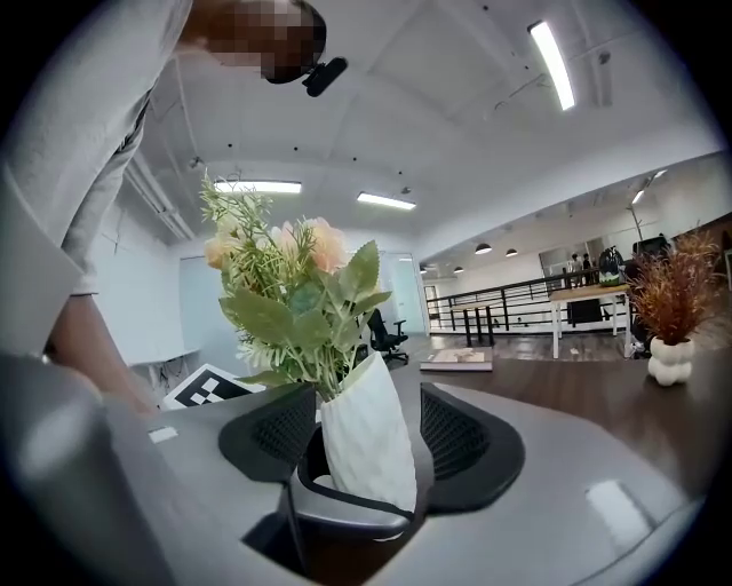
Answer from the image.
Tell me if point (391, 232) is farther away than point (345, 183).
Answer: Yes
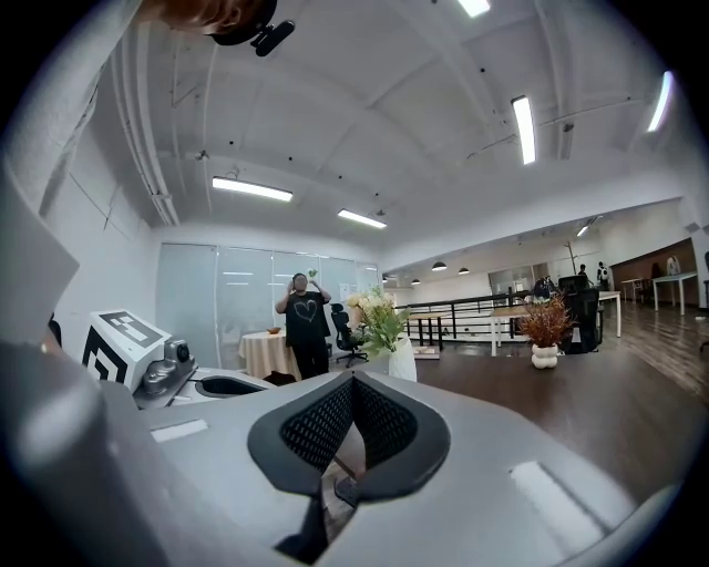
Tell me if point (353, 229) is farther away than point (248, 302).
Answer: Yes
